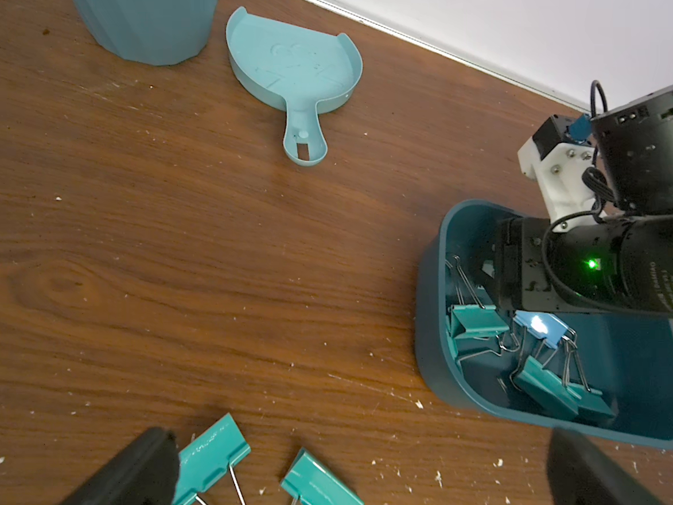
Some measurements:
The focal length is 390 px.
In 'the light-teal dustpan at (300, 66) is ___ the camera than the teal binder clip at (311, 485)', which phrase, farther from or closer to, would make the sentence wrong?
closer to

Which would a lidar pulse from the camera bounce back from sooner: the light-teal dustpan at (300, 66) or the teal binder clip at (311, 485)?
the teal binder clip

